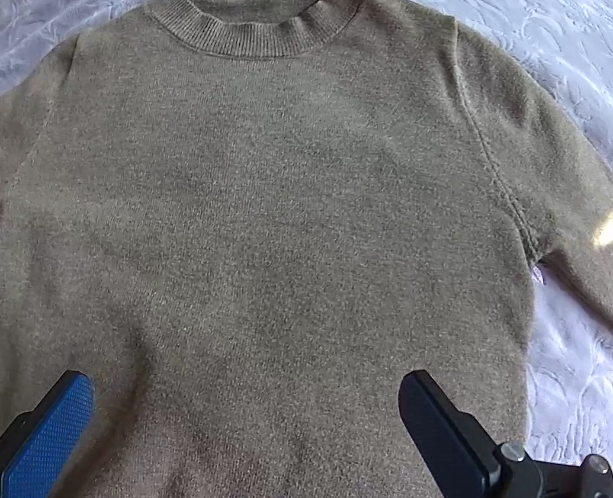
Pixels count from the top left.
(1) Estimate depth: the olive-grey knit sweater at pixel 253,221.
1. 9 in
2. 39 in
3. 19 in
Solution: 1
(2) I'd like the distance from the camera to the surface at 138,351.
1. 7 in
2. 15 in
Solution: 1
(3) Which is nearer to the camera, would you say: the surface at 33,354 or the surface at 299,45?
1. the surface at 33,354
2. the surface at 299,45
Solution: 1
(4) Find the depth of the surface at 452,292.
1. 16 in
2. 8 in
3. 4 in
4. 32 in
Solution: 2
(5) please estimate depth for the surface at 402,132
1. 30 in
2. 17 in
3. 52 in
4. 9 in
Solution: 4
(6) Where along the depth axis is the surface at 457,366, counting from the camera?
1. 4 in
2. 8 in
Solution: 2
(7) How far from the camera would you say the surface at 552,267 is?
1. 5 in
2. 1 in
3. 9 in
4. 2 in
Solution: 3
